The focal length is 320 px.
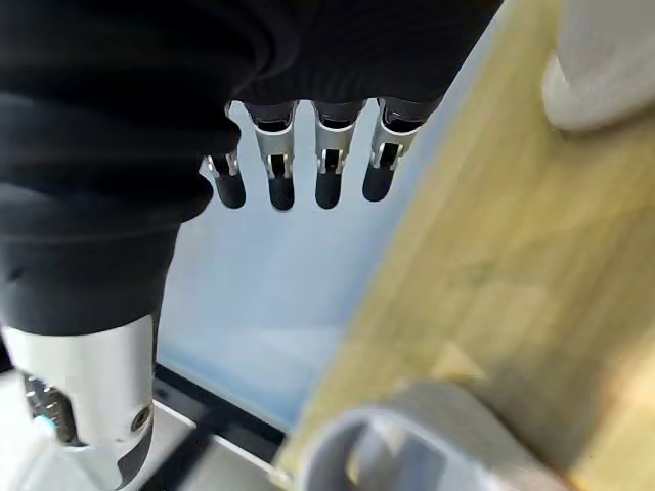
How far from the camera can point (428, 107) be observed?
0.301 ft

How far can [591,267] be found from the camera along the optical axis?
0.181m

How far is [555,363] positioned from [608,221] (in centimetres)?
8.5

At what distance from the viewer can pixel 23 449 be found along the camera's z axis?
0.283ft

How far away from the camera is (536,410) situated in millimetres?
186

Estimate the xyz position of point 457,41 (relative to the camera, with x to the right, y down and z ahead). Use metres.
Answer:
(0.028, -0.043, 0.063)

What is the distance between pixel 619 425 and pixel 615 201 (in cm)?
11.9

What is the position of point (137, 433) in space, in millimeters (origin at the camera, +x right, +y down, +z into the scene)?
(-45, 45, 84)

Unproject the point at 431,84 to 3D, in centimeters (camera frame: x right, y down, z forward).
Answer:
(2.7, -4.1, 7.5)

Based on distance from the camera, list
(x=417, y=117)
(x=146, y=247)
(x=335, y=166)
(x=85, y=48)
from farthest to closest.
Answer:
(x=335, y=166)
(x=417, y=117)
(x=146, y=247)
(x=85, y=48)

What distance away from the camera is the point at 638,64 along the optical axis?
153mm

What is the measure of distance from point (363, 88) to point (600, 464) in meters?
0.222

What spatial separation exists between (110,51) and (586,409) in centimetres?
24.2

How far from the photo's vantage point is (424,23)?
0.188ft

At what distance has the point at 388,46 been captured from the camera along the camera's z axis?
6.2 cm

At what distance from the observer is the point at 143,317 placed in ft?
0.239

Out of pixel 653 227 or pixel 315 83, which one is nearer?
pixel 315 83

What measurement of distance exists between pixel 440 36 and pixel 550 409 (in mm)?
207

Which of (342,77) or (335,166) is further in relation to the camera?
(335,166)

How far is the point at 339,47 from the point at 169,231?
0.156 ft

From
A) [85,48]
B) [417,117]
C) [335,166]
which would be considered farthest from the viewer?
[335,166]

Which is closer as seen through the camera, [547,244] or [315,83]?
[315,83]

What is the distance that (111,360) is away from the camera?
2.80 inches
